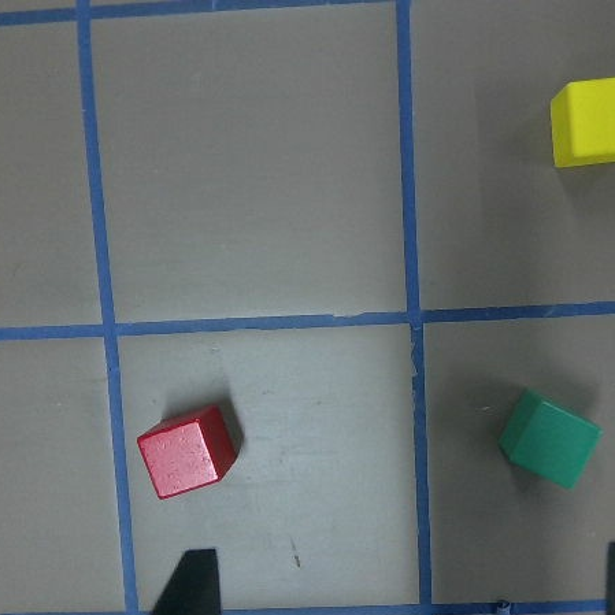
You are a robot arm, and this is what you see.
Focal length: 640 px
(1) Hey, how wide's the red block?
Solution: It measures about 6.8 cm.
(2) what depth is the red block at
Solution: The red block sits about 47.3 cm away.
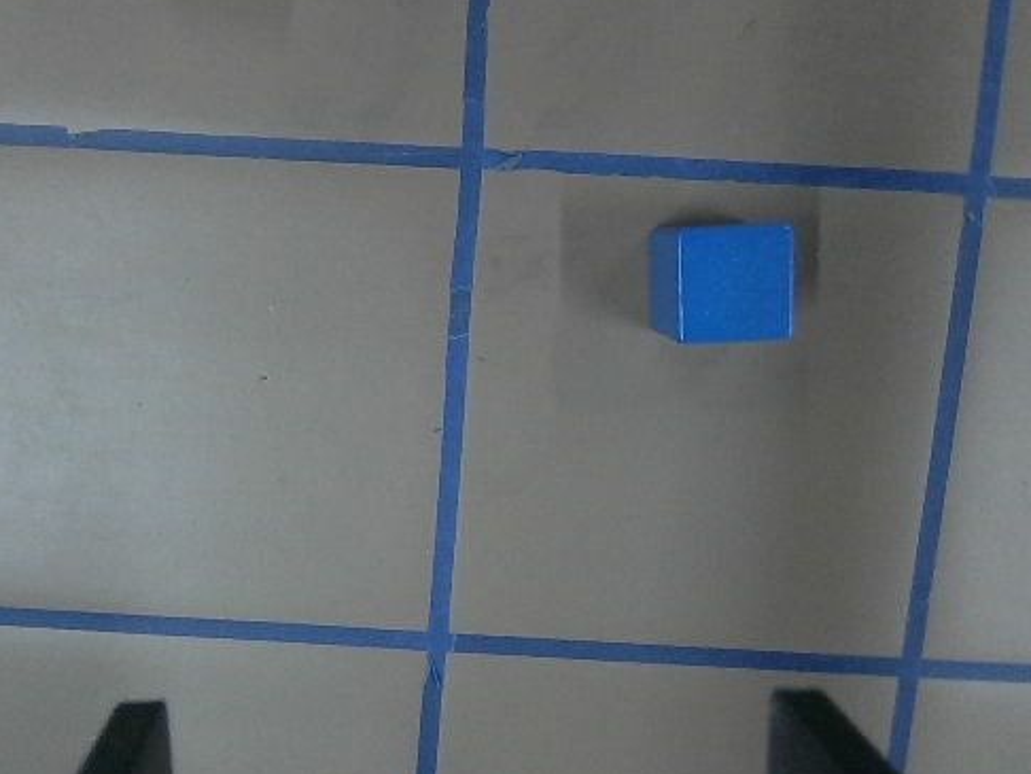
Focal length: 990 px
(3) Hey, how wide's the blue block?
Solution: It measures about 5.9 cm.
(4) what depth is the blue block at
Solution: The blue block sits about 41.4 cm away.
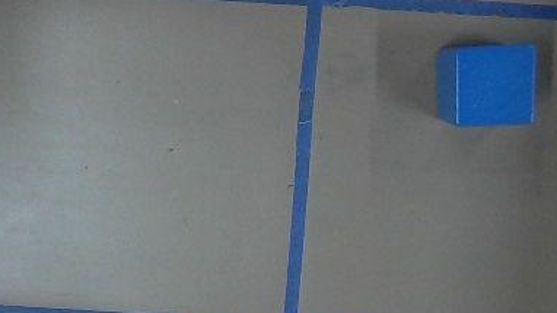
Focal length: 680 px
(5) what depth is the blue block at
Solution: The blue block sits about 41.5 cm away.
